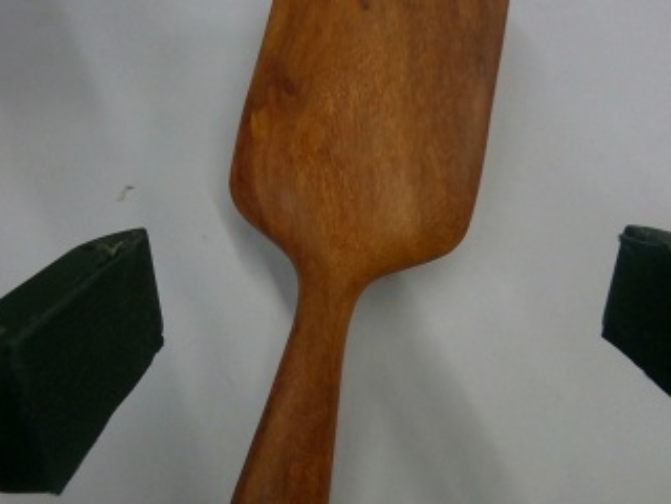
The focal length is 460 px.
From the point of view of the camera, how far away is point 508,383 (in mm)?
161

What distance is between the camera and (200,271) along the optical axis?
17.3 centimetres

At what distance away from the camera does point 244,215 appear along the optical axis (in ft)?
0.495

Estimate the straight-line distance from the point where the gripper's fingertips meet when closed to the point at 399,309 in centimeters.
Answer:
6.0

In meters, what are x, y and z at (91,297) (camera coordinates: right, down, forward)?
(-0.036, 0.007, 0.069)

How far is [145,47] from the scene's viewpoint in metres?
0.205

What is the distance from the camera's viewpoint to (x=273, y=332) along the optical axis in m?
0.166

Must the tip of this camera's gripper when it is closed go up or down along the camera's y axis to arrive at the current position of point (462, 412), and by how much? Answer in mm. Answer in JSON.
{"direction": "down", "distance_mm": 50}

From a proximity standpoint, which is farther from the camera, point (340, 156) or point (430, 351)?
point (430, 351)

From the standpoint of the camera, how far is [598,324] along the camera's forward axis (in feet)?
0.552

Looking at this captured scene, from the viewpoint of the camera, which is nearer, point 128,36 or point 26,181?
point 26,181

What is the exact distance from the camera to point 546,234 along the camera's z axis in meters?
0.180

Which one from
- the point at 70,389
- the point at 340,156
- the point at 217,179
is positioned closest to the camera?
the point at 70,389

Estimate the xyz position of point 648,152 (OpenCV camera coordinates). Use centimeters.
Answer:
(13.7, -4.3, 19.3)

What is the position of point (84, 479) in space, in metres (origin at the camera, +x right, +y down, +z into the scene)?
(-0.082, 0.074, 0.150)

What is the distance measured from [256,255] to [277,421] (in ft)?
0.211

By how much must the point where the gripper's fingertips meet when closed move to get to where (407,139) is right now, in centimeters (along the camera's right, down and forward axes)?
(1.0, -4.2, 3.0)

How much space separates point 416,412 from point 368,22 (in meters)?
0.133

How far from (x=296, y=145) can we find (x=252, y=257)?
0.167ft

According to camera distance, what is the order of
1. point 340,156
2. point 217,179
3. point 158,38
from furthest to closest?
point 158,38, point 217,179, point 340,156

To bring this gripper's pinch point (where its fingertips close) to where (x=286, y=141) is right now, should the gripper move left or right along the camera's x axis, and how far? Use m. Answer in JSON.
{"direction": "left", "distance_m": 0.028}

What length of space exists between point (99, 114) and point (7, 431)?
16.8 cm

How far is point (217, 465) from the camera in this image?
0.498 ft

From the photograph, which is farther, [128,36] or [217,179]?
[128,36]

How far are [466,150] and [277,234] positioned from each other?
6.7 cm

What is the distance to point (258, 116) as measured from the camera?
150 mm

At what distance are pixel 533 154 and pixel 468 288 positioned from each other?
6.8 centimetres
